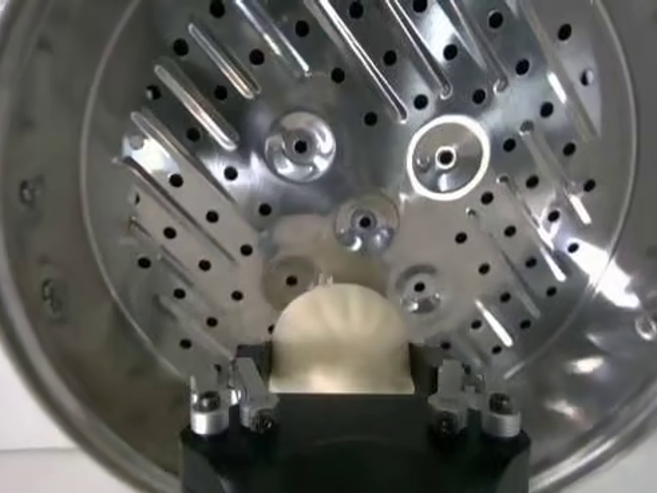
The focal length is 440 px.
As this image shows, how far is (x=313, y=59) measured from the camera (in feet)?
0.65

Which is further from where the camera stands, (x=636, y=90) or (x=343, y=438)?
(x=636, y=90)

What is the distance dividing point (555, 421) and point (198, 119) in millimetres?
236

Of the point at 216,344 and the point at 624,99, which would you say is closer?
the point at 624,99

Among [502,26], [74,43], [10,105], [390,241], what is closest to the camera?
[10,105]

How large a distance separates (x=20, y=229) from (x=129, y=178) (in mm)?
59

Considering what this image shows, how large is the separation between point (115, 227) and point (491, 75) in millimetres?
196

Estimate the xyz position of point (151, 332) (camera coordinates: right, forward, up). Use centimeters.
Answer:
(-10.0, 24.7, -4.9)

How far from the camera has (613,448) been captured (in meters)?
0.21

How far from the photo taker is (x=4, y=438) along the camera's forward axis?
452mm

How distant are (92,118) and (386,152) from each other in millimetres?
135

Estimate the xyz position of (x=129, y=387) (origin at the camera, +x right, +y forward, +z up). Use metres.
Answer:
(-0.101, 0.221, -0.072)

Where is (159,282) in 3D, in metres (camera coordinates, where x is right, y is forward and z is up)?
(-0.091, 0.238, -0.019)

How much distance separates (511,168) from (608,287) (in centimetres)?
8.7

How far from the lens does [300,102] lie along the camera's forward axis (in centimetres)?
20.5

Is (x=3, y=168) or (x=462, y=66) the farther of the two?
(x=462, y=66)

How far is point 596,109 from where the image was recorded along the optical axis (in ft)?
0.71

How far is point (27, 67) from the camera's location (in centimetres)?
13.9

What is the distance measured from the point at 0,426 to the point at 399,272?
461 mm

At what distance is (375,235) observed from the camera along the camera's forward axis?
0.767 ft

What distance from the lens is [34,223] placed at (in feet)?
0.58

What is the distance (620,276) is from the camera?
0.23 meters

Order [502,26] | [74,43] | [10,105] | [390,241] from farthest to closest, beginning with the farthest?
[390,241]
[502,26]
[74,43]
[10,105]
